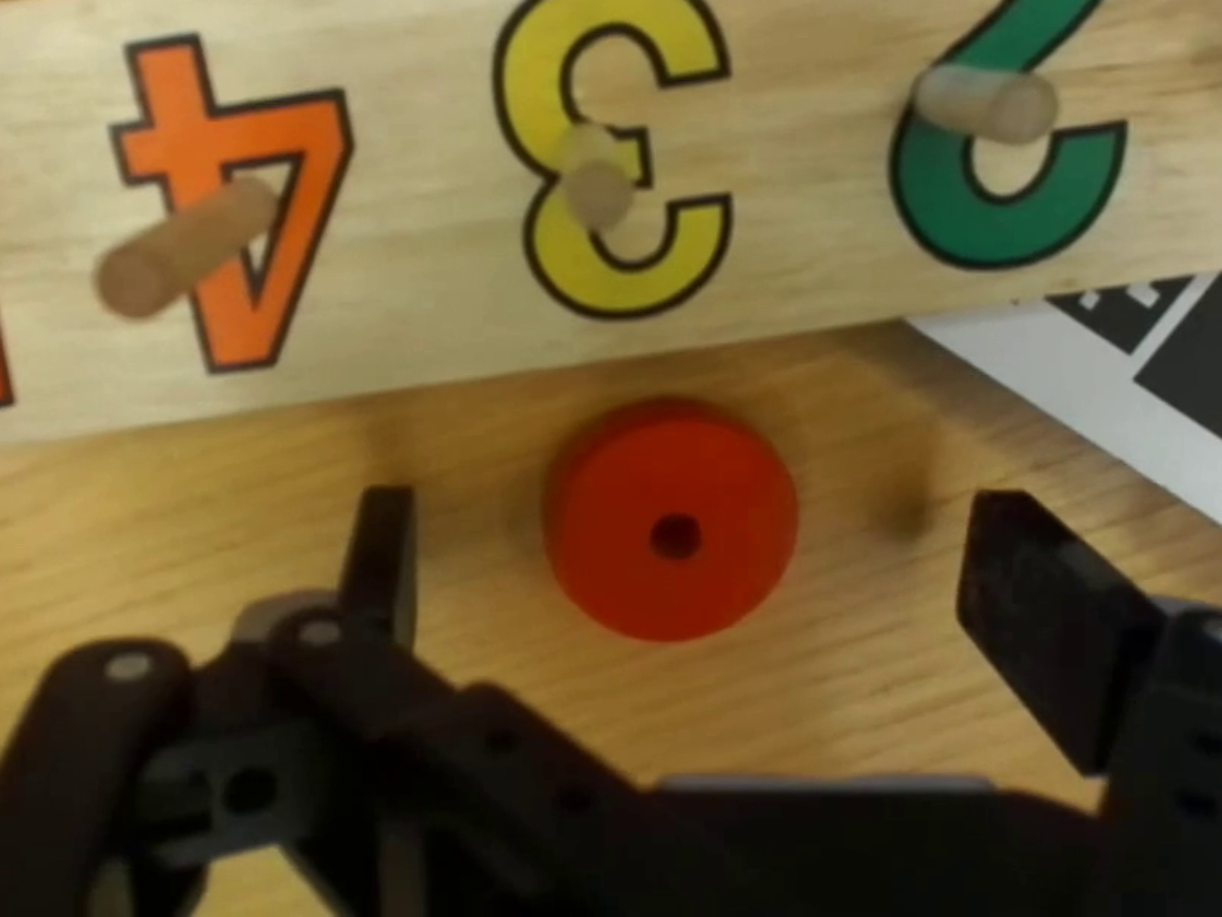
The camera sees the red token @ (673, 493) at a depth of 6.1 inches.
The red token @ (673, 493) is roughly 1.4 inches across.
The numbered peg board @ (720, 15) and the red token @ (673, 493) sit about 2.6 inches from each other.
